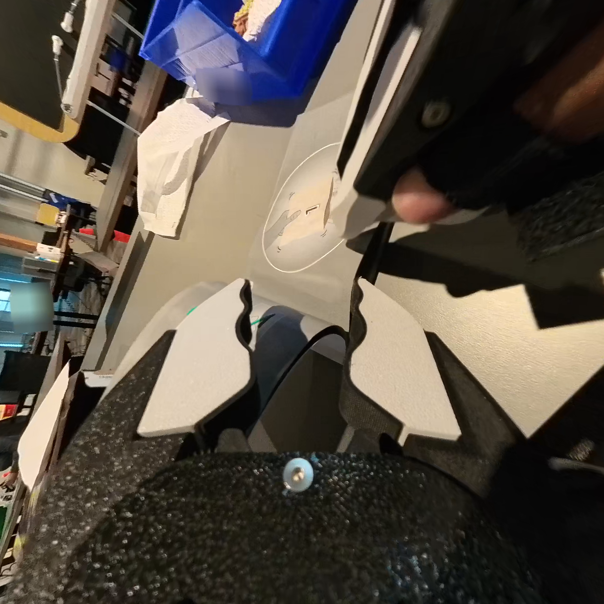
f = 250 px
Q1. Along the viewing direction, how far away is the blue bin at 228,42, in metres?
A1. approximately 0.206 metres

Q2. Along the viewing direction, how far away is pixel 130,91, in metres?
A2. approximately 3.541 metres

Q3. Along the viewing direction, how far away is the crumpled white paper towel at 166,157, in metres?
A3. approximately 0.369 metres

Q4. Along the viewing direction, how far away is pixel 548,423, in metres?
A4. approximately 0.096 metres

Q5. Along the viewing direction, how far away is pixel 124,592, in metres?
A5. approximately 0.036 metres

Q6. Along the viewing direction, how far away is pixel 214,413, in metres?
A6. approximately 0.064 metres

